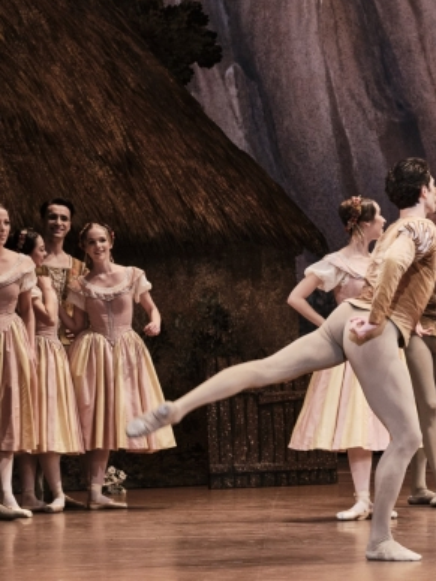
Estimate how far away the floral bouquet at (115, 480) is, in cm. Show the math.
Endpoints: (114, 465), (114, 495)
True size ≈ 19.2 cm
Size in pixels = 495 - 465 = 30 px
Focal length ≈ 2790 px
Distance from the camera = focal length * true size / size in pixels = 2790 * 19.2 / 30 = 1785.6 cm
